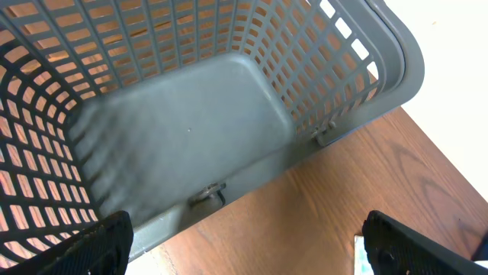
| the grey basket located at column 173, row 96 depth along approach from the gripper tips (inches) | 14.9 |
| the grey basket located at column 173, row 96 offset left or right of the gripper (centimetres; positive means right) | -13.5 |
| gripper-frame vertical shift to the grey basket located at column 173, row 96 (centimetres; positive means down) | 6.2 |
